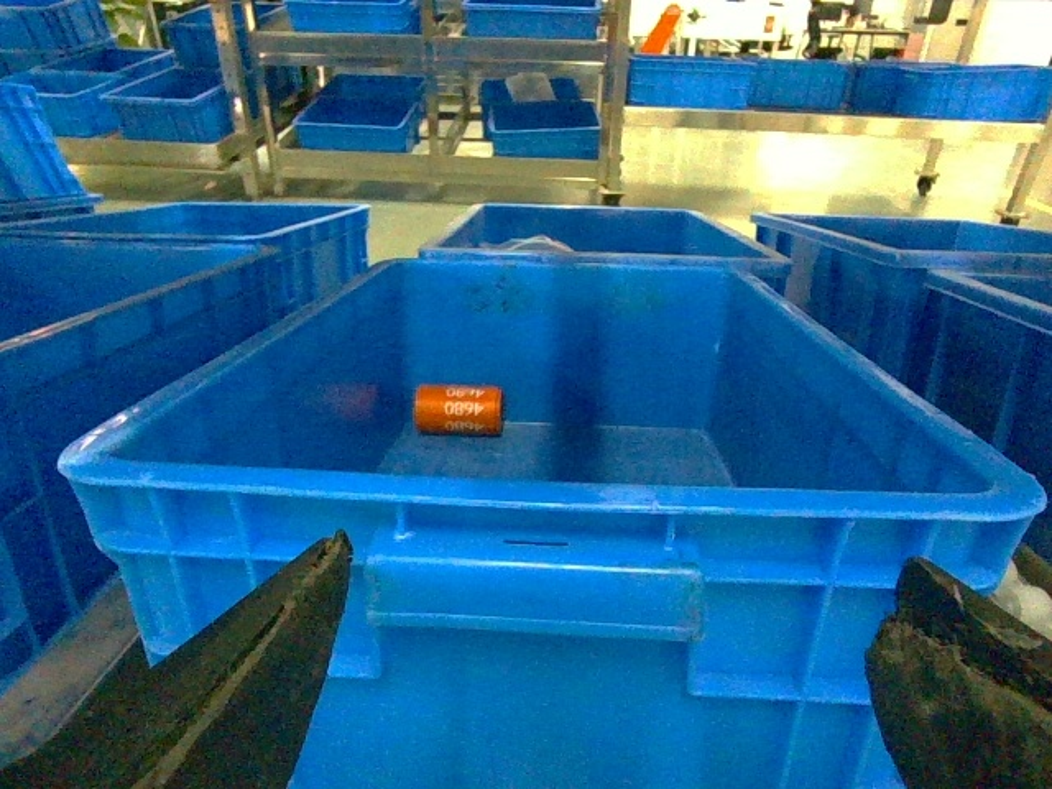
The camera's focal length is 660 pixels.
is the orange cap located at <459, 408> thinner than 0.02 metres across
nope

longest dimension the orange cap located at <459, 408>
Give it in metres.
0.081 metres

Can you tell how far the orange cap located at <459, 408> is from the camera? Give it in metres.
0.597 metres

